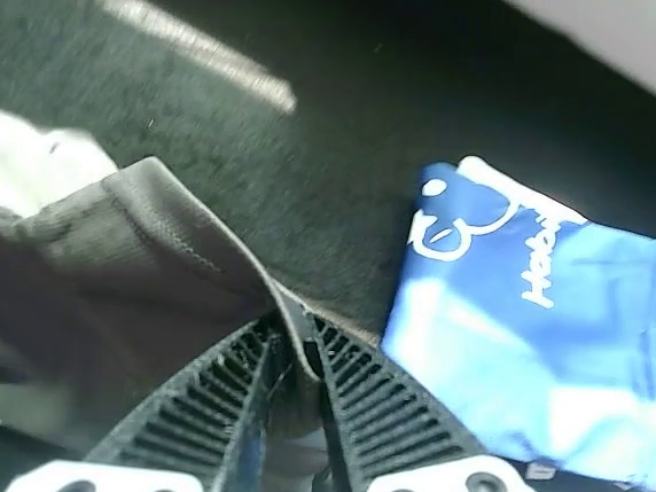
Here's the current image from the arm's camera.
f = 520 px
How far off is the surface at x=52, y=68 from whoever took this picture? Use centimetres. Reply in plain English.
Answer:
It's roughly 29.0 centimeters from the lens.
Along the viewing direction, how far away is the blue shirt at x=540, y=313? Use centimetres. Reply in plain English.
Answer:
The depth is 29.6 centimeters.
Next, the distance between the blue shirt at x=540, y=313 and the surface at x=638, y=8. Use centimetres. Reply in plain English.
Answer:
Close to 25.8 centimeters.
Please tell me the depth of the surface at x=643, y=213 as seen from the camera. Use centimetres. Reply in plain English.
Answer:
Depth: 39.5 centimeters.
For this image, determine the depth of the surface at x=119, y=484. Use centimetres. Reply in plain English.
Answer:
Looks like 7.4 centimeters.
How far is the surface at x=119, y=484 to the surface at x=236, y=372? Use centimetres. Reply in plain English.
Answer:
I'd say 3.9 centimeters.
